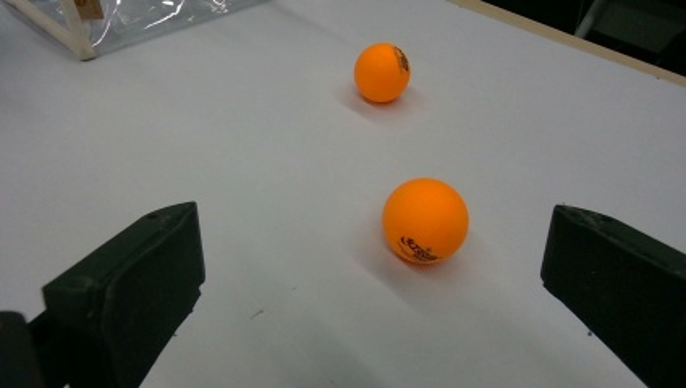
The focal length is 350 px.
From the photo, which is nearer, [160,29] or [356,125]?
[356,125]

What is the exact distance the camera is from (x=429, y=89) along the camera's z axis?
0.907 feet

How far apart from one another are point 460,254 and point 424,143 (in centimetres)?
8.4

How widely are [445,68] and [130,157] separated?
0.814ft

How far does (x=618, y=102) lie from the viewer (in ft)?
0.932

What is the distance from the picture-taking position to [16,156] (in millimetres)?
200

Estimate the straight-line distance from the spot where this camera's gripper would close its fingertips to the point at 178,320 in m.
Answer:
0.061

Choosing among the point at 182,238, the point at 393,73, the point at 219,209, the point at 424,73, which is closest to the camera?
the point at 182,238

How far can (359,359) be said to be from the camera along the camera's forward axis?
14.3 centimetres

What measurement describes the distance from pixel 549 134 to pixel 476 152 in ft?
0.209

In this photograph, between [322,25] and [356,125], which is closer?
[356,125]

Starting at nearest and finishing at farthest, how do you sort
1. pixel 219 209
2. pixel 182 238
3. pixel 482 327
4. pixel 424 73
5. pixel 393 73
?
1. pixel 182 238
2. pixel 482 327
3. pixel 219 209
4. pixel 393 73
5. pixel 424 73

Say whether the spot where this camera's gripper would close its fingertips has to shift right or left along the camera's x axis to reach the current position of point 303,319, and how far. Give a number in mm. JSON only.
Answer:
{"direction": "left", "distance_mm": 26}

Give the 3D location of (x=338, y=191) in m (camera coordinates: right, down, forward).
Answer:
(-0.002, -0.001, 0.201)

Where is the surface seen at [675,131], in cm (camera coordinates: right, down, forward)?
(25.1, -4.7, 26.4)

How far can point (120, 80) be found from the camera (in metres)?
0.255

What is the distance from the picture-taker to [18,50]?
0.270 m

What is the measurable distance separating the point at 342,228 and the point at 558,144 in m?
0.170

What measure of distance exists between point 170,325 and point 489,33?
0.386 meters

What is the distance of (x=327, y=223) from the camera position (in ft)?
0.610

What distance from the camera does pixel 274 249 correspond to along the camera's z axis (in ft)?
0.570

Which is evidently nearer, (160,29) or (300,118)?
(300,118)

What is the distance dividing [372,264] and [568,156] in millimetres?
164

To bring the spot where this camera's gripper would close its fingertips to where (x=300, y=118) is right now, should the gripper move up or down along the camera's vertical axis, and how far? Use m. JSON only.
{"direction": "up", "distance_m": 0.058}

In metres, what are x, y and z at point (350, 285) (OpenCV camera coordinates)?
(0.004, 0.043, 0.164)

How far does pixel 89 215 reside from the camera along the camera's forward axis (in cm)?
17.8

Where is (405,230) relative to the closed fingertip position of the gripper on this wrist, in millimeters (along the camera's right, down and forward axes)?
(18, 9, 40)
